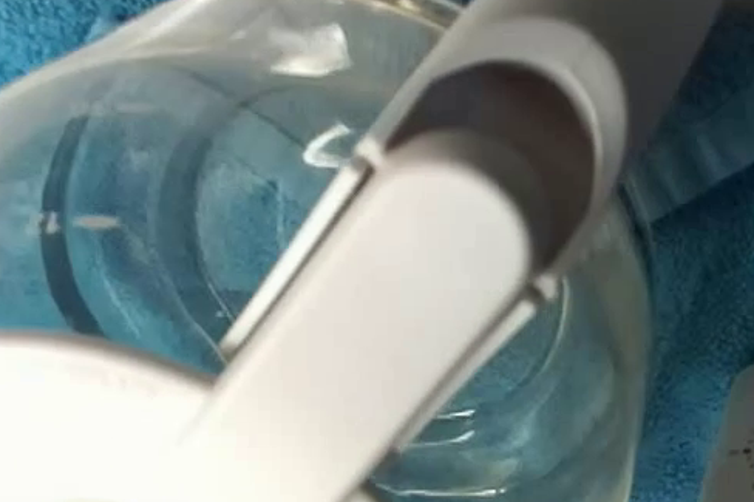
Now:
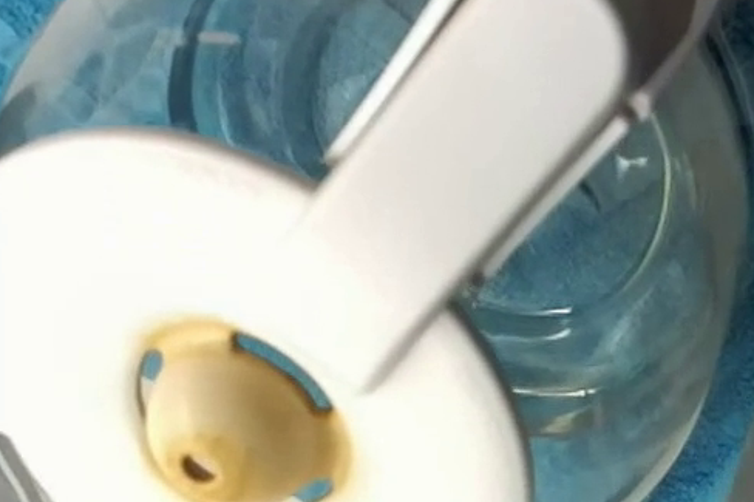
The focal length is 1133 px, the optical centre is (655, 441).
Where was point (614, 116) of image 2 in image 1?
[520, 299]
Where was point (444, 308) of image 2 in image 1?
[358, 490]
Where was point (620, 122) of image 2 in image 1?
[527, 304]
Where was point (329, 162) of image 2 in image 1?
[227, 352]
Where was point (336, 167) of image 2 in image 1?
[235, 359]
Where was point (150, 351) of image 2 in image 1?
out of view
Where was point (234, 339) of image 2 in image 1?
out of view
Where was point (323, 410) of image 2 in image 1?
out of view
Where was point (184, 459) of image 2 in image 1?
out of view
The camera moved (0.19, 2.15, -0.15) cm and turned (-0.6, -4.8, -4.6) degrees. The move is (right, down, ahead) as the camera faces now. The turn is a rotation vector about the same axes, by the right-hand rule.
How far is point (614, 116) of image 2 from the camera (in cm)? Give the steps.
In image 1: (520, 299)
Lens distortion: small
Without the rotation = (520, 299) rotated by (0.6, 4.8, 4.6) degrees = (628, 281)
Parallax in y = 281 − 116 = 165 px
Pixels from centre = 281 − 441 = -160 px
Depth = (focal length × move down − pixels from centre × move ahead) / parallax = (1133 × 2.15 − (-160) × (-0.15)) / 165 = (2435.95 − 24) / 165 = 2411.95 / 165 = 14.6 cm
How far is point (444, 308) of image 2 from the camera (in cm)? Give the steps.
In image 1: (358, 490)
Lens distortion: small
Without the rotation = (358, 490) rotated by (0.6, 4.8, 4.6) degrees = (455, 458)
Parallax in y = 458 − 308 = 150 px
Pixels from centre = 458 − 441 = 17 px
Depth = (focal length × move down − pixels from centre × move ahead) / parallax = (1133 × 2.15 − 17 × (-0.15)) / 150 = (2435.95 − (-2.55)) / 150 = 2438.5 / 150 = 16.3 cm
